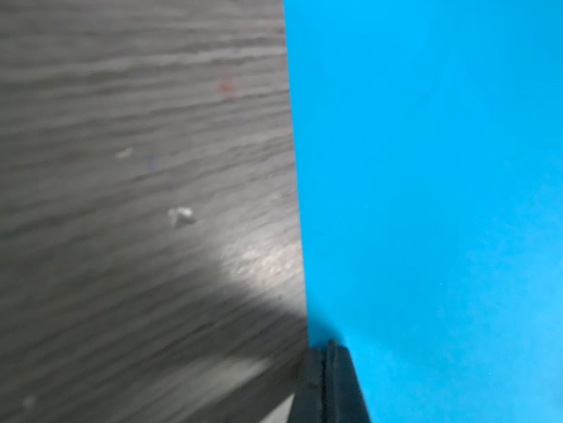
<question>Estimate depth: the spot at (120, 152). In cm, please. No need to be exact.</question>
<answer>Roughly 6 centimetres</answer>
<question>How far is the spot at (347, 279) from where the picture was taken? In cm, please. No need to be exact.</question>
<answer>Roughly 8 centimetres</answer>
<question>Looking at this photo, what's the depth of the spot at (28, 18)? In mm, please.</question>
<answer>Roughly 49 millimetres</answer>
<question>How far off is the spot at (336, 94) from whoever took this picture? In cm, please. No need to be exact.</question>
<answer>Roughly 7 centimetres</answer>
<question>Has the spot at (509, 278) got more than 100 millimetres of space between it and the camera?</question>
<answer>Nope</answer>
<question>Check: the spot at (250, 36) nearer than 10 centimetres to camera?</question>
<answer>Yep</answer>
